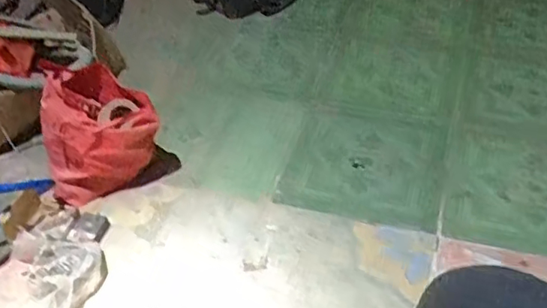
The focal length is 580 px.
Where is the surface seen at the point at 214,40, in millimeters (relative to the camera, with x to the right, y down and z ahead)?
(-192, -368, 1888)

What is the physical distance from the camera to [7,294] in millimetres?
1200

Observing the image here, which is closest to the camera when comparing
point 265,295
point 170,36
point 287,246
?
point 265,295

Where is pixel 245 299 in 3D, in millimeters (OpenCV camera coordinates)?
(-55, 290, 1168)

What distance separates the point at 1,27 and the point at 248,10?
81.4 cm

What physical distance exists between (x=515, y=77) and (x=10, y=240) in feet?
4.921

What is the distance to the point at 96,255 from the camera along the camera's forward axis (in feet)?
4.119

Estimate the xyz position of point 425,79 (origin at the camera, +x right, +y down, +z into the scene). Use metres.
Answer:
(0.458, -0.226, 1.765)

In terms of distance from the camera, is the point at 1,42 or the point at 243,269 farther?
the point at 1,42

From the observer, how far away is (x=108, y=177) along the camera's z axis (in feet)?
4.466

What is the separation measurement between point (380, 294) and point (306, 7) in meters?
1.088

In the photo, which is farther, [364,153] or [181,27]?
[181,27]

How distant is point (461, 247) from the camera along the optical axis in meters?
1.234

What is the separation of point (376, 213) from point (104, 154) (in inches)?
25.22

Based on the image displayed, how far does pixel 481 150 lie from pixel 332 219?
411 mm

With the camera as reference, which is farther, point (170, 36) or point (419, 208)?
point (170, 36)

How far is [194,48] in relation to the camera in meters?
1.880

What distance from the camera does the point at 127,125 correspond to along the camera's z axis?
4.165ft

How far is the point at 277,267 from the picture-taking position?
124.1 centimetres

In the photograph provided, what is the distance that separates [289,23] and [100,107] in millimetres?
826

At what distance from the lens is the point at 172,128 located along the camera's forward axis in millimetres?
1505

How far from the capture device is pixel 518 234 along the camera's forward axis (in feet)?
4.430

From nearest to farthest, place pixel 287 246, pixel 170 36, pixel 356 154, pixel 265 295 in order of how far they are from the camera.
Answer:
pixel 265 295, pixel 287 246, pixel 356 154, pixel 170 36
